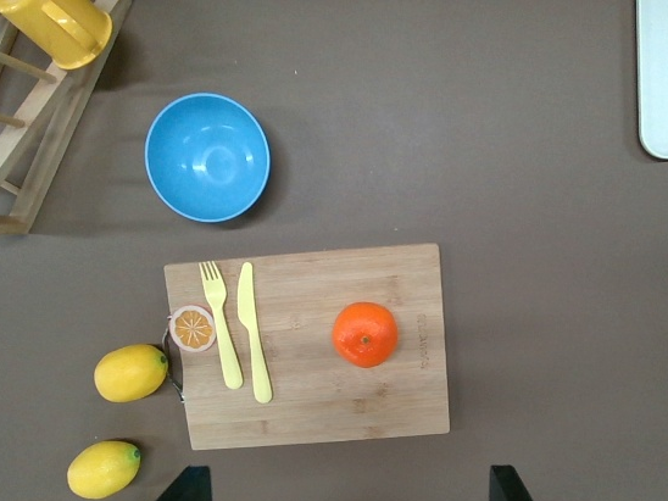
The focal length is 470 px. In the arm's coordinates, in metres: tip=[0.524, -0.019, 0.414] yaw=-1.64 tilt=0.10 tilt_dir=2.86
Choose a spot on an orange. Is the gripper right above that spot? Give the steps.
Orange: at (366, 335)
Spot straight below the gripper: (379, 287)
Gap right in the image ≈ -0.014 m
Gap up in the image ≈ -0.044 m
Image right, in the arm's axes = (cos(yaw), sin(yaw)) = (cos(-1.64), sin(-1.64)) = (-0.069, -0.998)
Image up, in the arm's axes = (-sin(yaw), cos(yaw)) = (0.998, -0.069)
Move = gap right · image right + gap up · image up = -0.014 · (-0.069, -0.998) + (-0.044) · (0.998, -0.069) = (-0.043, 0.017) m
Target = tip + move = (0.524, -0.019) + (-0.043, 0.017) = (0.481, -0.002) m
Length of the move = √((-0.043)² + 0.017²) = 0.046 m
Lined up (within 0.02 m)? 0.046 ≥ 0.02, so no
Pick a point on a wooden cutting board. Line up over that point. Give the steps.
Wooden cutting board: at (327, 399)
Spot straight below the gripper: (379, 287)
Gap right in the image ≈ -0.068 m
Gap up in the image ≈ -0.139 m
Image right, in the arm's axes = (cos(yaw), sin(yaw)) = (cos(-1.64), sin(-1.64)) = (-0.069, -0.998)
Image up, in the arm's axes = (-sin(yaw), cos(yaw)) = (0.998, -0.069)
Move = gap right · image right + gap up · image up = -0.068 · (-0.069, -0.998) + (-0.139) · (0.998, -0.069) = (-0.134, 0.077) m
Target = tip + move = (0.524, -0.019) + (-0.134, 0.077) = (0.390, 0.058) m
Length of the move = √((-0.134)² + 0.077²) = 0.155 m
Lined up to begin with (within 0.02 m)? 0.155 ≥ 0.02, so no
